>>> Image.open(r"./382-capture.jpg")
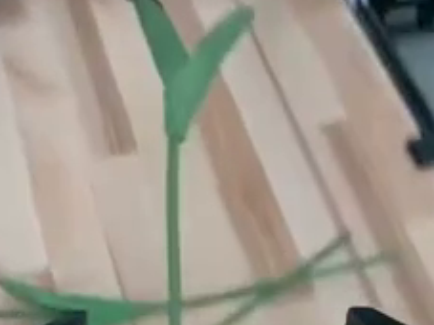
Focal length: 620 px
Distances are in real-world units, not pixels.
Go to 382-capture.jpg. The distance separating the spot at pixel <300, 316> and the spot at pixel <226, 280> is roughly 58 mm.
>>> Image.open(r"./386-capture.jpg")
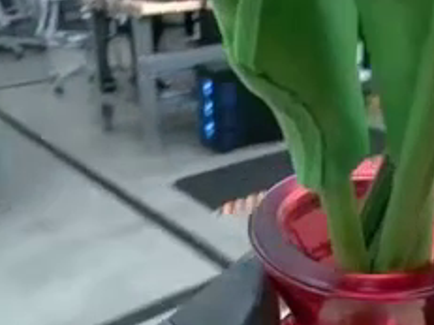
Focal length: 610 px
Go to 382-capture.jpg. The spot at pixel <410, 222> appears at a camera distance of 487 mm.
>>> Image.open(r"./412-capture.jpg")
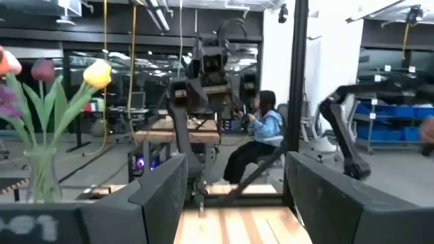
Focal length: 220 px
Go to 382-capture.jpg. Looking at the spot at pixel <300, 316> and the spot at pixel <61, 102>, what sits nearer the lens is the spot at pixel <300, 316>.
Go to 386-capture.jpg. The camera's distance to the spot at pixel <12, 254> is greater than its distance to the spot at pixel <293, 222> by 2499 mm.
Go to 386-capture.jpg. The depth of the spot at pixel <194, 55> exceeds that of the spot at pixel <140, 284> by 919 mm.
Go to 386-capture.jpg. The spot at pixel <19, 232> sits 2791 mm from the camera.
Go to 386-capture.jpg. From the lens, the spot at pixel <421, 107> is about 68 mm away.
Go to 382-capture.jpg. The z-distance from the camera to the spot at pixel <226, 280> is 442 mm.
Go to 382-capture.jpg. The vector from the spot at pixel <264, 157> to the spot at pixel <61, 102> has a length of 172 mm.
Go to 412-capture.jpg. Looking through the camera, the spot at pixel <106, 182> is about 2829 mm away.
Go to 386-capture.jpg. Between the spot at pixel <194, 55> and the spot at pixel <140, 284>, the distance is 1379 mm.
